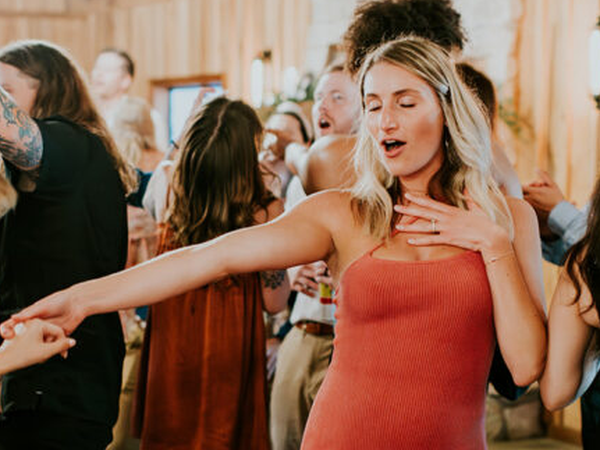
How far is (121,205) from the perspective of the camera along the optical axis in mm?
3018

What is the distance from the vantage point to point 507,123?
24.1 feet

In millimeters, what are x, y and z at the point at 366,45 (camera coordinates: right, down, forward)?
(175, -469, 3274)

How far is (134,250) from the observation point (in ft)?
16.1

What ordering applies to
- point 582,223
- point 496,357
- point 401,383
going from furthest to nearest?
point 582,223, point 496,357, point 401,383

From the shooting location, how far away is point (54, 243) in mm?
2885

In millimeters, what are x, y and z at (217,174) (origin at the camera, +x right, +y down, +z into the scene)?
(-237, -143, 3567)

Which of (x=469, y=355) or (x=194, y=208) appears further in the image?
(x=194, y=208)

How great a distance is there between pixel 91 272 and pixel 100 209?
15 centimetres

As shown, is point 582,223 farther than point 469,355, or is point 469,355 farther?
point 582,223

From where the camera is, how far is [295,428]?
383cm

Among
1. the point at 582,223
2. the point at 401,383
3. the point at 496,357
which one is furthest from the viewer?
the point at 582,223

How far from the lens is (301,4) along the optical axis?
395 inches

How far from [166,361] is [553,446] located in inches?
147

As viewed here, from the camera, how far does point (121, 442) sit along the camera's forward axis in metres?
3.99

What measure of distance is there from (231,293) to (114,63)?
343 cm

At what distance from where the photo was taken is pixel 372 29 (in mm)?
3275

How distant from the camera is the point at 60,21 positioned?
43.4 ft

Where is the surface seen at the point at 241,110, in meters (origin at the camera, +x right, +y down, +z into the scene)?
(-0.17, -0.33, 3.62)

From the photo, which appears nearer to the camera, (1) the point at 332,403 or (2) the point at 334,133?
(1) the point at 332,403

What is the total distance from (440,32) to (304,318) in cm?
107

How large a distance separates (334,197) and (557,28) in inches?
204

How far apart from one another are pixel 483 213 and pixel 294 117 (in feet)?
8.93
